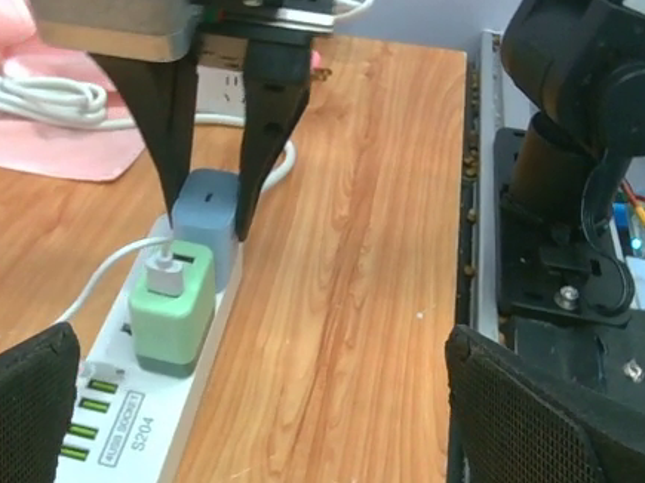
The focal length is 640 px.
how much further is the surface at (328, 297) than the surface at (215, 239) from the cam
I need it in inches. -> 3.3 in.
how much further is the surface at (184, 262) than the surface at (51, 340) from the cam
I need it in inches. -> 5.2 in.
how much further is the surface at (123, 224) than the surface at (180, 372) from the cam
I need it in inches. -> 5.0 in.
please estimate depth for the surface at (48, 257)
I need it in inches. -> 14.4 in.
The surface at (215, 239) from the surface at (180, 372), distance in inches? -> 2.4 in.
